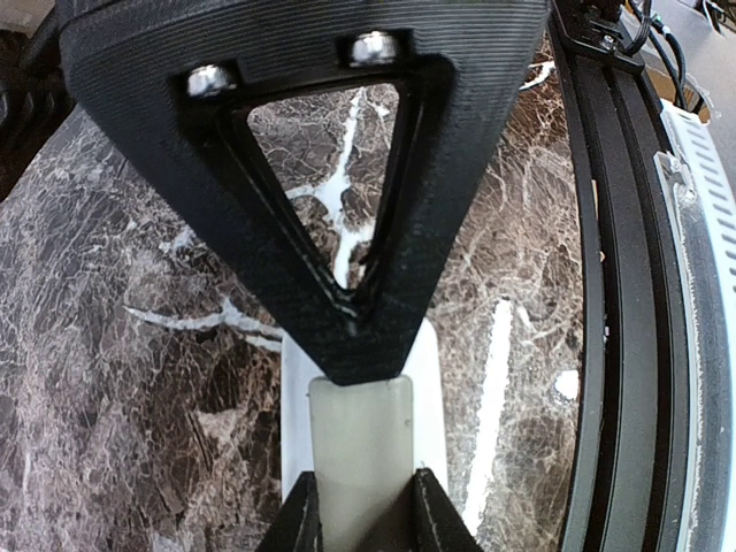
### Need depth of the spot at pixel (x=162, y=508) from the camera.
10.9 cm.

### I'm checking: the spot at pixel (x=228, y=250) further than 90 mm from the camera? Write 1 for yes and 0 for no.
0

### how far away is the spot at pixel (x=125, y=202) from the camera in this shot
16.6 cm.

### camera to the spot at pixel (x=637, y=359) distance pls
13.0 cm.

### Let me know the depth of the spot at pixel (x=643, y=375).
12.7 cm.

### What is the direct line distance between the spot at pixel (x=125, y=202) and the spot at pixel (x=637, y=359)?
23.9 cm.

